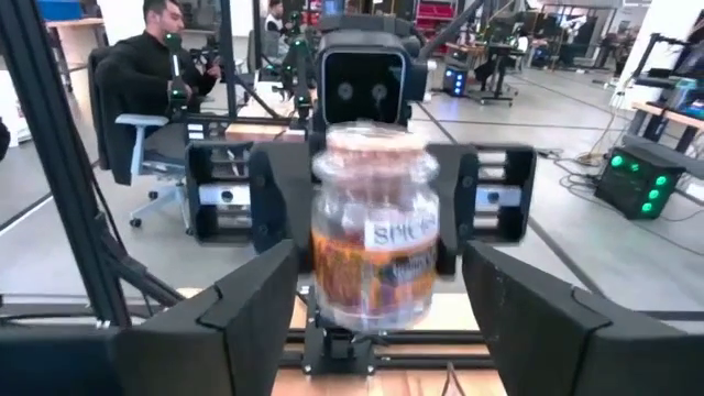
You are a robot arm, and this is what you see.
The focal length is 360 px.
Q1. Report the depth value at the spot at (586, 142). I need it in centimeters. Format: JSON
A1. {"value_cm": 455}

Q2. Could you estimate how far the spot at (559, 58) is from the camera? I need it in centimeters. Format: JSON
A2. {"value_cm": 650}

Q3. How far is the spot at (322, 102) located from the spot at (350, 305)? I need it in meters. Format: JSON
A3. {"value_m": 0.13}

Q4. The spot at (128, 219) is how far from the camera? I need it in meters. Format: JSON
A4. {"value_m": 2.46}

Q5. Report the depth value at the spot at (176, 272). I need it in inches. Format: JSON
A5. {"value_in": 80}

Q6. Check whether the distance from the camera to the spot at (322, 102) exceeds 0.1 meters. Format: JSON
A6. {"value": true}

